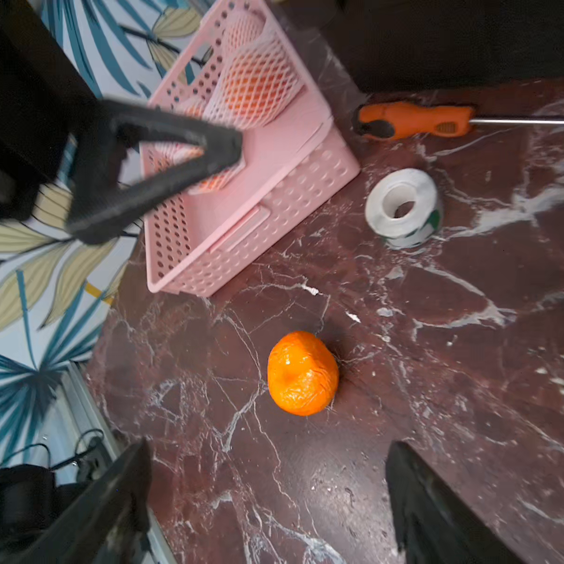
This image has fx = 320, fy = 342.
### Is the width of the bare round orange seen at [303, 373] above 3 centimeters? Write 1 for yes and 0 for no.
1

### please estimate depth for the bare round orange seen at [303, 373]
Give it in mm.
About 252 millimeters.

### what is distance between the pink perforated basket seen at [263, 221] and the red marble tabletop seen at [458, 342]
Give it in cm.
About 19.2 centimeters.

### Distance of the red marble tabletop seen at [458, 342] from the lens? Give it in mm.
About 225 millimeters.

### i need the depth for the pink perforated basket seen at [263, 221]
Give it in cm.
About 31.5 centimeters.

